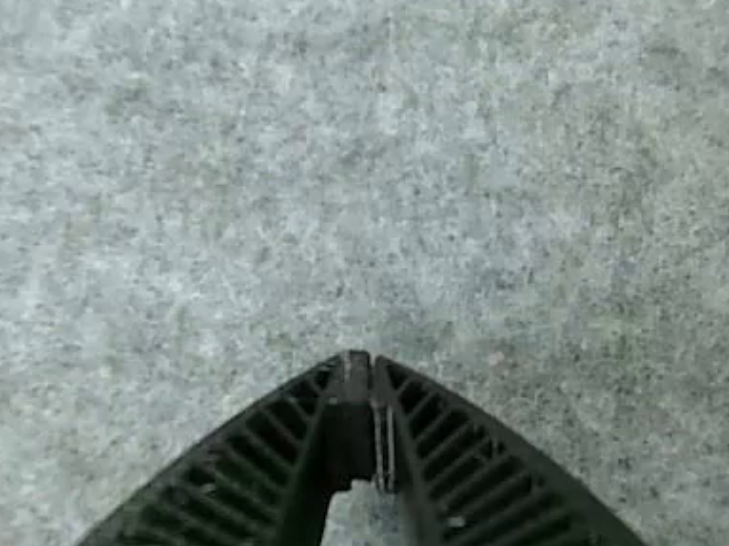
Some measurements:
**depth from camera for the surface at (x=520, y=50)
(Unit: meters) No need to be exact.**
The camera is 0.15 m from the surface at (x=520, y=50).

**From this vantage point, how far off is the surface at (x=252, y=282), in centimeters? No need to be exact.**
About 15 cm.

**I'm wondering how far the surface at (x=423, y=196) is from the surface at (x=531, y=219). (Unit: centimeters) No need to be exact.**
I get 2 cm.

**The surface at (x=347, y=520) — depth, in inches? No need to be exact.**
It's roughly 6 in from the lens.

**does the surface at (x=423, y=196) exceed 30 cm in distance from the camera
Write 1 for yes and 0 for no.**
0

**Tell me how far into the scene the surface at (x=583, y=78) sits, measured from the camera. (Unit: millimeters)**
The camera is 152 mm from the surface at (x=583, y=78).

